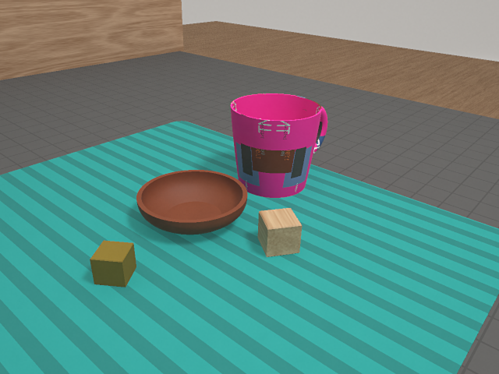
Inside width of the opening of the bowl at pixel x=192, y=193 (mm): 82
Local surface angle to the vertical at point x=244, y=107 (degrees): 4
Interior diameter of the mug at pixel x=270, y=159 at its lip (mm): 80
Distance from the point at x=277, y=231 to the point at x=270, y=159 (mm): 87
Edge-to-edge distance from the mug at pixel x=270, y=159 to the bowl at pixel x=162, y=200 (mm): 18
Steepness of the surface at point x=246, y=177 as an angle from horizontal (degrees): 82
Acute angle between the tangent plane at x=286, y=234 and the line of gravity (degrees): 0
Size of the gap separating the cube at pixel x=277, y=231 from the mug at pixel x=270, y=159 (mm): 57
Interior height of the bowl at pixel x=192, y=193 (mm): 21
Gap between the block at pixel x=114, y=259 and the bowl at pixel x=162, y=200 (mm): 31
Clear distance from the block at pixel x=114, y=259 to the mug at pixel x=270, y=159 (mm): 135
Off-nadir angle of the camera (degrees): 62
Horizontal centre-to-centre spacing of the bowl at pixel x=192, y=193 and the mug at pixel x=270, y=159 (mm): 99
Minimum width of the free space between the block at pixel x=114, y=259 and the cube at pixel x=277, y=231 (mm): 93
